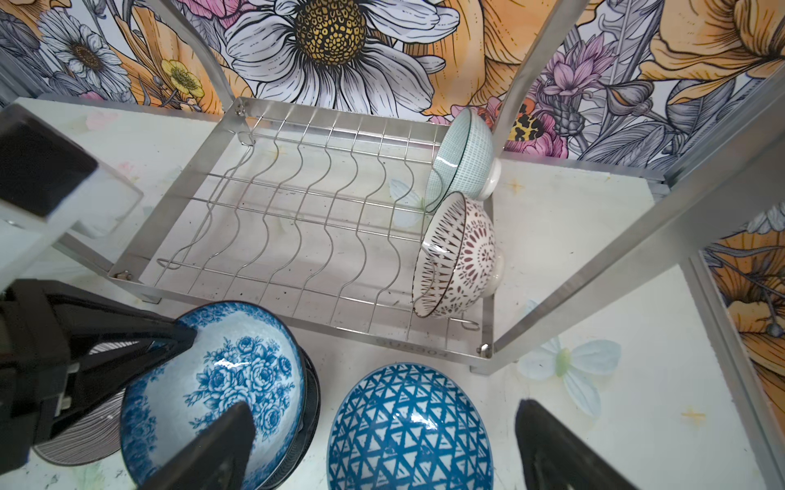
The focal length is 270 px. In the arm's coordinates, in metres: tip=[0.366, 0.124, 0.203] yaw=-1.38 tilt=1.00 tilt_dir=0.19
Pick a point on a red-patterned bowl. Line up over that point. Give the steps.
Red-patterned bowl: pixel (463, 254)
Where the gripper would land: (383, 425)
Error right in the image: about 0.060 m
Error up in the image: about 0.100 m
Image right, in the arm's axes = (cos(yaw), sin(yaw)) = (cos(-1.38), sin(-1.38)) = (0.190, -0.982)
Image up, in the arm's axes = (-sin(yaw), cos(yaw)) = (0.982, 0.190)
Move = error right * image right + error up * image up = 0.060 * (0.190, -0.982) + 0.100 * (0.982, 0.190) = (0.110, -0.040) m
Goal = tip + move = (0.366, 0.124) + (0.110, -0.040) = (0.476, 0.084) m
Length of the move = sqrt(0.110^2 + (-0.040)^2) = 0.117 m
Already lined up (within 0.02 m)? 0.117 >= 0.02, so no
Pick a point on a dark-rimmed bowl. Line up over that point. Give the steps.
Dark-rimmed bowl: pixel (313, 394)
Where the gripper would land: (383, 425)
Error right in the image: about -0.055 m
Error up in the image: about 0.020 m
Image right, in the arm's axes = (cos(yaw), sin(yaw)) = (cos(-1.38), sin(-1.38)) = (0.190, -0.982)
Image up, in the arm's axes = (-sin(yaw), cos(yaw)) = (0.982, 0.190)
Move = error right * image right + error up * image up = -0.055 * (0.190, -0.982) + 0.020 * (0.982, 0.190) = (0.009, 0.058) m
Goal = tip + move = (0.366, 0.124) + (0.009, 0.058) = (0.375, 0.182) m
Length of the move = sqrt(0.009^2 + 0.058^2) = 0.059 m
Already lined up (within 0.02 m)? 0.059 >= 0.02, so no
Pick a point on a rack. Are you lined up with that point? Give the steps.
Rack: pixel (174, 212)
Where the gripper would land: (383, 425)
Error right in the image: about -0.244 m
Error up in the image: about 0.207 m
Image right, in the arm's axes = (cos(yaw), sin(yaw)) = (cos(-1.38), sin(-1.38)) = (0.190, -0.982)
Image up, in the arm's axes = (-sin(yaw), cos(yaw)) = (0.982, 0.190)
Move = error right * image right + error up * image up = -0.244 * (0.190, -0.982) + 0.207 * (0.982, 0.190) = (0.157, 0.279) m
Goal = tip + move = (0.366, 0.124) + (0.157, 0.279) = (0.523, 0.403) m
Length of the move = sqrt(0.157^2 + 0.279^2) = 0.320 m
Lined up (within 0.02 m)? 0.320 >= 0.02, so no
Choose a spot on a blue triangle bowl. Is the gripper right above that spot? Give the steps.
Blue triangle bowl: pixel (408, 428)
Where the gripper would land: (383, 425)
Error right in the image: about 0.022 m
Error up in the image: about -0.002 m
Image right, in the arm's axes = (cos(yaw), sin(yaw)) = (cos(-1.38), sin(-1.38)) = (0.190, -0.982)
Image up, in the arm's axes = (-sin(yaw), cos(yaw)) = (0.982, 0.190)
Move = error right * image right + error up * image up = 0.022 * (0.190, -0.982) + (-0.002) * (0.982, 0.190) = (0.002, -0.022) m
Goal = tip + move = (0.366, 0.124) + (0.002, -0.022) = (0.368, 0.102) m
Length of the move = sqrt(0.002^2 + (-0.022)^2) = 0.022 m
Lined up (within 0.02 m)? 0.022 >= 0.02, so no
